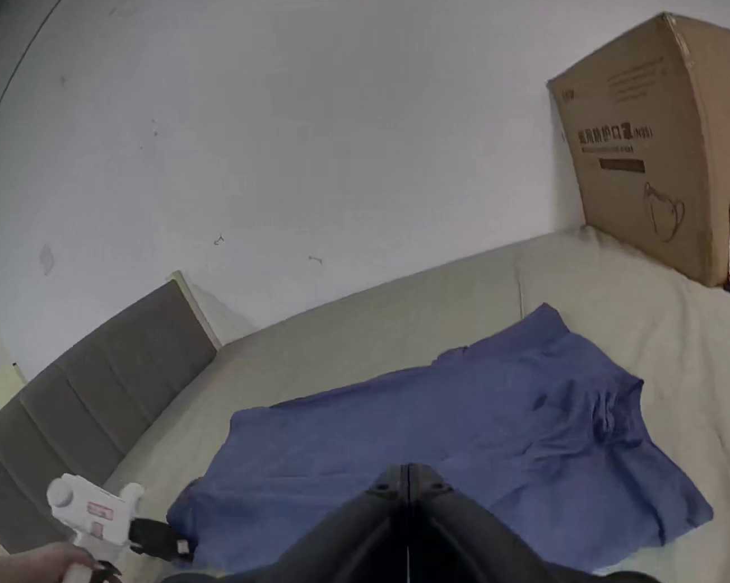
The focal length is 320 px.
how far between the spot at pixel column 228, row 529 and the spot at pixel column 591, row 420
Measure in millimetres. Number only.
475

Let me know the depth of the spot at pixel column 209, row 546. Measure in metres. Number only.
0.299

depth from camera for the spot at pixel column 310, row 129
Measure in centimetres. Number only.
95.1

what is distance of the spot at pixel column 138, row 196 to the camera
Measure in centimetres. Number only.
113.9

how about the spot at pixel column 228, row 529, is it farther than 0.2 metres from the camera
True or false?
True

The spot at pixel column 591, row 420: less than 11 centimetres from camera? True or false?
False

